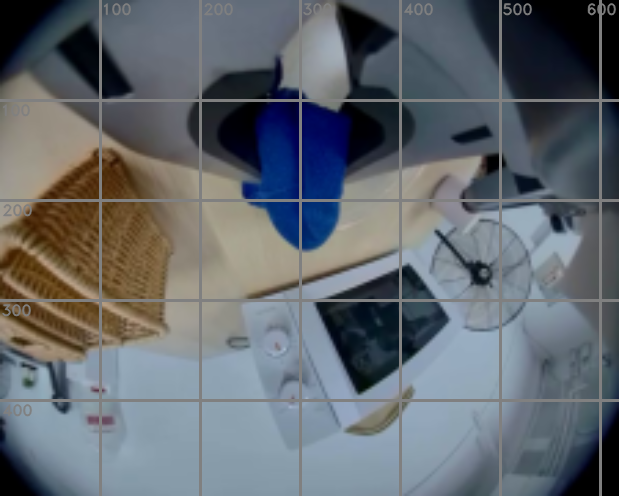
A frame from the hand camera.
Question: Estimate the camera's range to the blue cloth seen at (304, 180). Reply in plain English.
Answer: 87 millimeters, roughly.

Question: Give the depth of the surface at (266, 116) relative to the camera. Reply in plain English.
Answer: About 70 millimeters from the camera.

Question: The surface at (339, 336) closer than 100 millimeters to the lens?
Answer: no

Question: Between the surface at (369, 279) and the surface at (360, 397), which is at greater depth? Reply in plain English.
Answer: My answer is the surface at (369, 279).

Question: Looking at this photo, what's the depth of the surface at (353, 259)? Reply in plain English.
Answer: Roughly 330 millimeters.

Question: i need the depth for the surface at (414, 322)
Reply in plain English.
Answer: 257 millimeters or so.

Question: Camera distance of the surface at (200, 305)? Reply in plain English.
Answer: Around 229 millimeters.

